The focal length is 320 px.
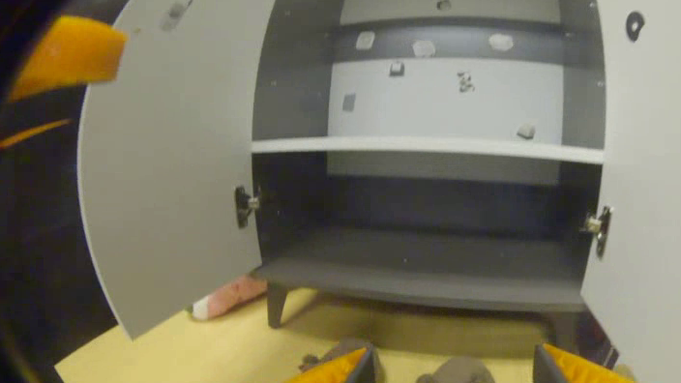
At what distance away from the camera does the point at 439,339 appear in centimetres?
40.2

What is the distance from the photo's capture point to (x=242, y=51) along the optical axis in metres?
0.405

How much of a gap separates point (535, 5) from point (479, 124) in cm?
35.9

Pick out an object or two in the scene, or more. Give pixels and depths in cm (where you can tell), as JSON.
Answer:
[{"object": "pale wooden floor", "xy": [168, 372]}, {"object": "shoe cabinet", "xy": [420, 281], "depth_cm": 37.2}]

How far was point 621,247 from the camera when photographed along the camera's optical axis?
199 mm

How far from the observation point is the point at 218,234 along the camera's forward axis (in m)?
0.389

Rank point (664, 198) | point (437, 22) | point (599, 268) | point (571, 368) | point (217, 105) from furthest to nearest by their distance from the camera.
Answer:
point (437, 22) > point (217, 105) > point (599, 268) > point (664, 198) > point (571, 368)

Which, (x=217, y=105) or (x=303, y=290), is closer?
(x=217, y=105)

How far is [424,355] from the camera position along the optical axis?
1.223 feet

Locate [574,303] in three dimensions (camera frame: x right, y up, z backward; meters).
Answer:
(0.262, -0.147, -0.259)

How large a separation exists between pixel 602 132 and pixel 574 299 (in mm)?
251

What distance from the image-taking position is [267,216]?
50.0 cm

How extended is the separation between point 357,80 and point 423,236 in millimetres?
415

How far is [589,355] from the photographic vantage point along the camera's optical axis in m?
0.259

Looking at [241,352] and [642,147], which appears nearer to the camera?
[642,147]

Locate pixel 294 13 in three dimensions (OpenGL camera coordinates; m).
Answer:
(-0.121, 0.375, -0.499)

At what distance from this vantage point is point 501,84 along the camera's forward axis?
53.7 centimetres

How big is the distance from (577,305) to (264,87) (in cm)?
57.0
